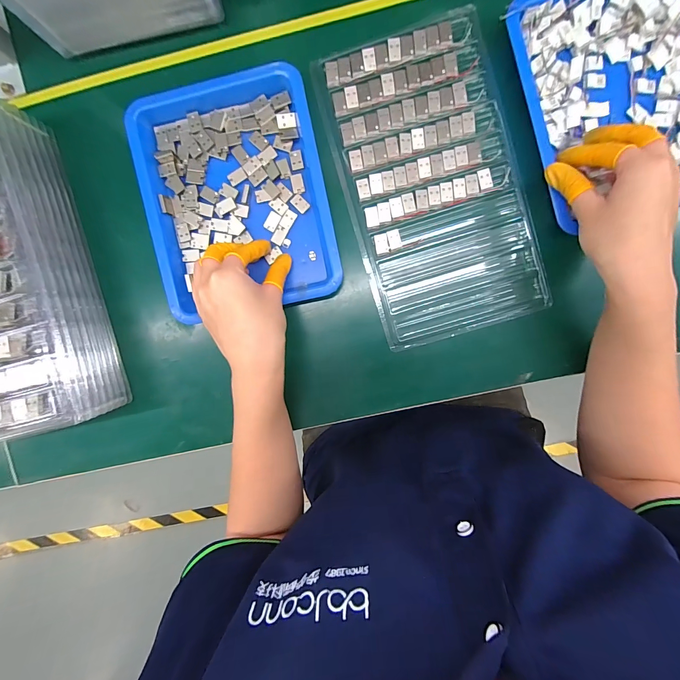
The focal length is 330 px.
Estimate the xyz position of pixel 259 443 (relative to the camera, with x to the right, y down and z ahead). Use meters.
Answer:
(-0.073, 0.093, 0.295)

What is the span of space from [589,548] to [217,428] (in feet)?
1.055

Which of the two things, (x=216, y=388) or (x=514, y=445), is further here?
(x=216, y=388)

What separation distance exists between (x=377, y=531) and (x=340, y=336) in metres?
0.184

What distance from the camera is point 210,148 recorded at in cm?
32.1

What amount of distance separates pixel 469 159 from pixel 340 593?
36.5 cm

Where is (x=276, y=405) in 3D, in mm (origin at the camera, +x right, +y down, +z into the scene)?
(-56, 58, 289)

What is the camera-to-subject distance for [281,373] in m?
0.283

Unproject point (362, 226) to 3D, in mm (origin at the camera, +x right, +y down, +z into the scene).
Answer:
(23, -113, 326)

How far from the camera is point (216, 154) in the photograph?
32.2 cm

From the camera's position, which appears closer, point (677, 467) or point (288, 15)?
point (677, 467)

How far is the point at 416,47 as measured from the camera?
0.308 meters

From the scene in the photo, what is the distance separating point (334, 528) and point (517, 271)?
0.936 ft

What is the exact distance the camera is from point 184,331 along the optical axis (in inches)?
13.73

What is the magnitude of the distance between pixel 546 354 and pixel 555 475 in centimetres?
13.8

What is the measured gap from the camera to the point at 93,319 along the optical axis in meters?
0.329

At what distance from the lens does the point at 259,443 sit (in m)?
0.295

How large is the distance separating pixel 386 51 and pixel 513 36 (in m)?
0.111

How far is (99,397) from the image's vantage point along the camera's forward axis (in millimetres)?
316

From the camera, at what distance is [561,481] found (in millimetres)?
239
